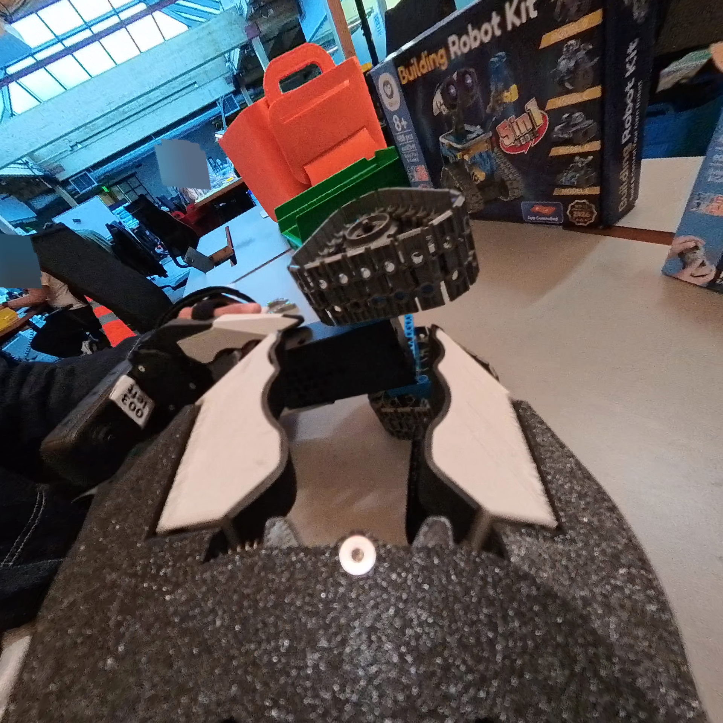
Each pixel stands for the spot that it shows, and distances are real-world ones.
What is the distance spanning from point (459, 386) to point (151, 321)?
132.3 cm

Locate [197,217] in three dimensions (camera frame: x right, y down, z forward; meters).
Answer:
(-1.519, -1.331, 2.803)

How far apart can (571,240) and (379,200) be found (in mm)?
286

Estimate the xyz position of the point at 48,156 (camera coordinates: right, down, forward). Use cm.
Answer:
(-499.7, -326.2, 483.5)

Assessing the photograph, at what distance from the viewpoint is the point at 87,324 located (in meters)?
2.769

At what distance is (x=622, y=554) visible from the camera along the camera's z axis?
2.17 inches

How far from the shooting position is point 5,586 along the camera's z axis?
261 mm

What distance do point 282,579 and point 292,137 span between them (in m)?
0.782

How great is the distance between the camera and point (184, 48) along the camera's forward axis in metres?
4.768

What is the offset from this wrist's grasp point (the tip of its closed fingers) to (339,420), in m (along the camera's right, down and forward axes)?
(-0.020, 0.070, 0.128)

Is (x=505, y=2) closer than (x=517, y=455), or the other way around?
(x=517, y=455)

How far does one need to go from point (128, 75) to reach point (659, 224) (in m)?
7.256

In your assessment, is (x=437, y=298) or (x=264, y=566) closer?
(x=264, y=566)

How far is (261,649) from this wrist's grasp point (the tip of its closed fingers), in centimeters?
12.4

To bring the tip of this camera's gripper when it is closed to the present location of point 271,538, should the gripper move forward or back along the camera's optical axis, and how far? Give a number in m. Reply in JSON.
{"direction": "back", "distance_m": 0.092}

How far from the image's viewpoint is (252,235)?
1104 millimetres

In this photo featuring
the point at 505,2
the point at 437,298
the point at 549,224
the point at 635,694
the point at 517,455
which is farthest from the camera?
the point at 549,224

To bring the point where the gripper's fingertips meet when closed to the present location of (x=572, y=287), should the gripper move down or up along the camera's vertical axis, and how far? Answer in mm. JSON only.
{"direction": "up", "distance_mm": 55}

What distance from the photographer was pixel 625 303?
249 millimetres

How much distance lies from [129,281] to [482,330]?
1.449 meters

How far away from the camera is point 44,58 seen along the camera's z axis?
4239mm

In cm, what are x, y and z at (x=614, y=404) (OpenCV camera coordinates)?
(16.2, 2.7, 19.5)

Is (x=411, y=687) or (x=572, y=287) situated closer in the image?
(x=411, y=687)

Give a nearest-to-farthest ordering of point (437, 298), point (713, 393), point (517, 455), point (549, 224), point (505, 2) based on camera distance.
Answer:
1. point (517, 455)
2. point (437, 298)
3. point (713, 393)
4. point (505, 2)
5. point (549, 224)

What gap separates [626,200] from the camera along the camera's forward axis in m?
0.320

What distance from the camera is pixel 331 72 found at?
0.631 m

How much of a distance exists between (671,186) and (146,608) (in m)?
0.530
